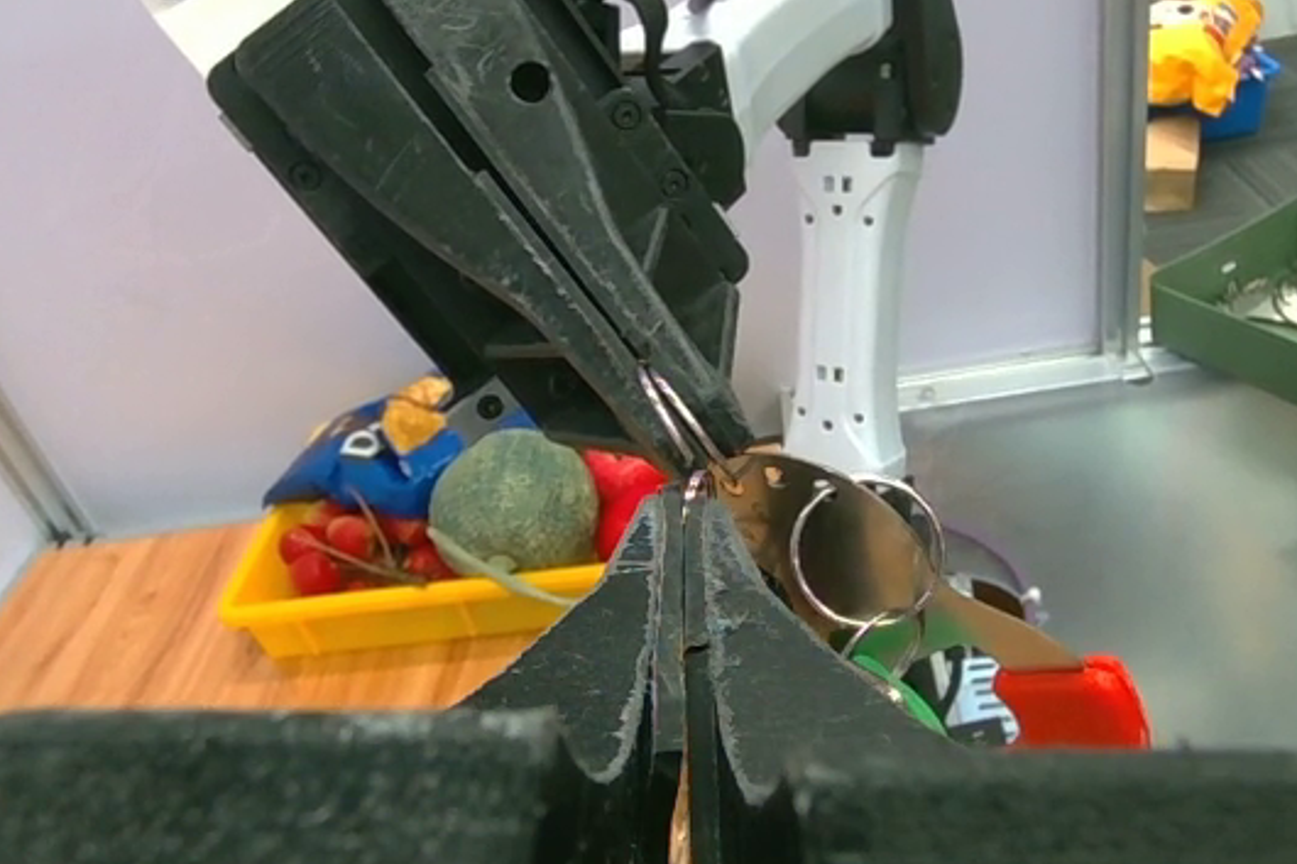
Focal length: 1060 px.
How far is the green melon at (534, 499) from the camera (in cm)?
75.0
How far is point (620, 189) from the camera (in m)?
0.218
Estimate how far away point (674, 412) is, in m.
0.167
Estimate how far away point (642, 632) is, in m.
0.098
